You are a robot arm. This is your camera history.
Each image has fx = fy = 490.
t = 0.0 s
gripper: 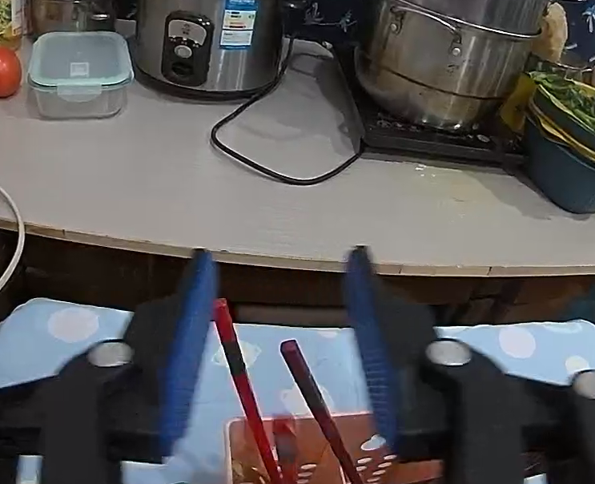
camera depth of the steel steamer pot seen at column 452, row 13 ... 56 centimeters
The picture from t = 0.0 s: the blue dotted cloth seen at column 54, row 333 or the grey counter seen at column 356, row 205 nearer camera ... the blue dotted cloth
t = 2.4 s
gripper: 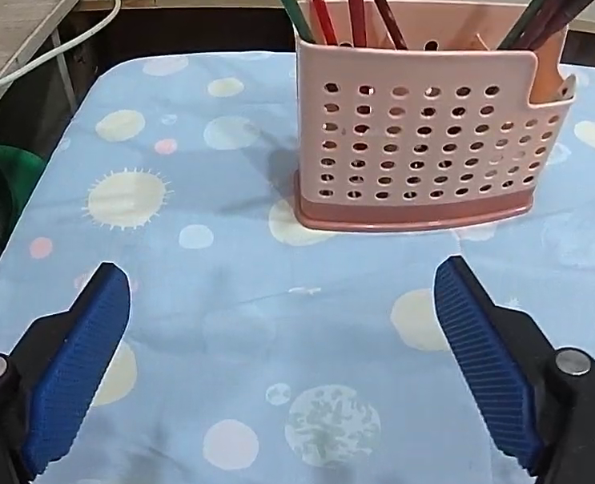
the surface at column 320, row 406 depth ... 27 centimeters
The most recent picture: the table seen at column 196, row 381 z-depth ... 28 centimeters
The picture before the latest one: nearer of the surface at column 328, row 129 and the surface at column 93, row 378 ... the surface at column 93, row 378
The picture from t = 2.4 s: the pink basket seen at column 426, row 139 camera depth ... 29 centimeters
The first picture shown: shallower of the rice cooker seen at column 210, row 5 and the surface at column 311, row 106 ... the rice cooker seen at column 210, row 5
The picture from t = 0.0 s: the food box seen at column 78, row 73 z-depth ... 58 centimeters
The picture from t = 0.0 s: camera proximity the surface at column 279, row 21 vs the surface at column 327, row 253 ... the surface at column 327, row 253
